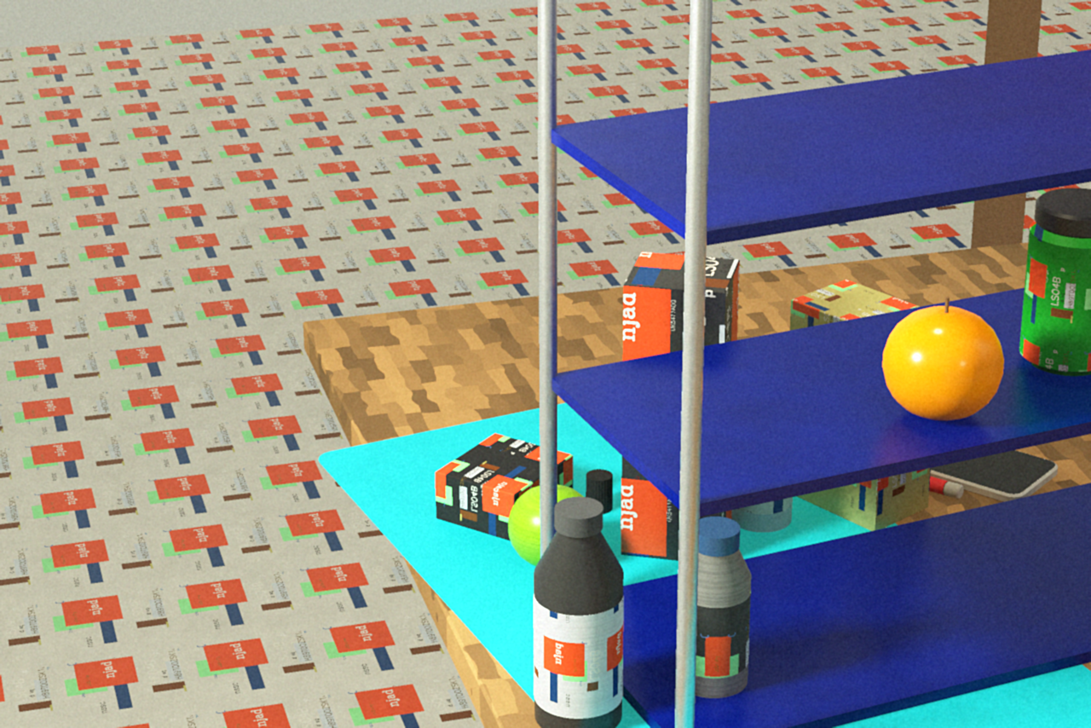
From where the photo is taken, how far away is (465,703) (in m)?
3.200

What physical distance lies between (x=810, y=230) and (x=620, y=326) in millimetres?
2702

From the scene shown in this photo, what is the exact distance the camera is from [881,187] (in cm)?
143.1

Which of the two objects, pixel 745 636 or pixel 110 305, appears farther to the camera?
pixel 110 305

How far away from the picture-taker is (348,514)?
145.47 inches

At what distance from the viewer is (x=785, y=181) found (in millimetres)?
1441

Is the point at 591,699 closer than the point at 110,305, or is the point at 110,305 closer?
the point at 591,699

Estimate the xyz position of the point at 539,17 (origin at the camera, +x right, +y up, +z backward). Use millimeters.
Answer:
(-4, 215, -1504)

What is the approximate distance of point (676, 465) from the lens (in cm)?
148.2

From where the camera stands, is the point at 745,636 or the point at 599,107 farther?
the point at 599,107

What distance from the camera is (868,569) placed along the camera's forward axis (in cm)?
171.8

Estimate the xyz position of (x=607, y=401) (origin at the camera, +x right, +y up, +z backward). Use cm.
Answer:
(4.0, -2.4, -156.8)

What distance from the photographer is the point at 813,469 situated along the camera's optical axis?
4.844 ft

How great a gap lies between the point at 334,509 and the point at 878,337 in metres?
2.135

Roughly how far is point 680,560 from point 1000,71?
0.436m

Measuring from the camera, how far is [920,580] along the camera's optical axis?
1701 millimetres

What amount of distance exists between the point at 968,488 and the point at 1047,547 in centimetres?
11.4
